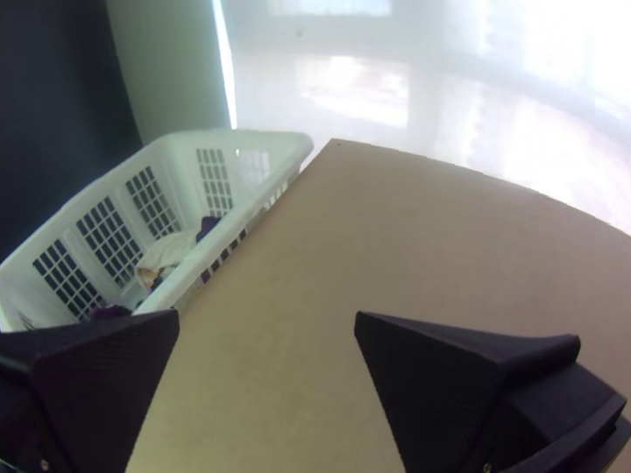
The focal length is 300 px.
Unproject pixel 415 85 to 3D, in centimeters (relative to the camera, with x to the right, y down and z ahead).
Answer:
(25.4, -35.8, 63.6)

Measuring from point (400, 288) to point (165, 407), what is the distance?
250 millimetres

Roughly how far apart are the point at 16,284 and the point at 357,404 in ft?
1.895

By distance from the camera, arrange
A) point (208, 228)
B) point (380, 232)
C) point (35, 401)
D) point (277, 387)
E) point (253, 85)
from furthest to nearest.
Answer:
point (253, 85), point (208, 228), point (380, 232), point (277, 387), point (35, 401)

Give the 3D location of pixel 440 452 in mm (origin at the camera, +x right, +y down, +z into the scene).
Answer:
(34, 53, 58)

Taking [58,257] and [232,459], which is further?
[58,257]

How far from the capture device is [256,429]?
0.194m

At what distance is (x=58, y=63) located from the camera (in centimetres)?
63.0

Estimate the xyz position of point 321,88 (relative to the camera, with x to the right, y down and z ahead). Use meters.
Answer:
(0.026, -0.386, 0.730)

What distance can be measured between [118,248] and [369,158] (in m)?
0.555

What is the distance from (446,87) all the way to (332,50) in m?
0.288

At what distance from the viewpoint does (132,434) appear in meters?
0.061

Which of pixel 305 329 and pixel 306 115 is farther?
pixel 306 115

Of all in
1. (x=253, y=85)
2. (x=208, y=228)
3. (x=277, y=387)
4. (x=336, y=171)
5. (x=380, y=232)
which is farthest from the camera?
(x=253, y=85)

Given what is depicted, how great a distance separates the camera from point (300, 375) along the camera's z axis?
0.759 feet

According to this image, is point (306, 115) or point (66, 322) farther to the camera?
point (306, 115)

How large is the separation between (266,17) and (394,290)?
2.378 ft

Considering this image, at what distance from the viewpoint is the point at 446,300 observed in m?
0.289

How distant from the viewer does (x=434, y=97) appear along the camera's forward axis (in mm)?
639

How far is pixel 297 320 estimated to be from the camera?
274 millimetres

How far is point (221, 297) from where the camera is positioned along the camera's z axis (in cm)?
29.1

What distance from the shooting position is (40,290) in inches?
15.26

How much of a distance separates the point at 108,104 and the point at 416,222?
3.929ft
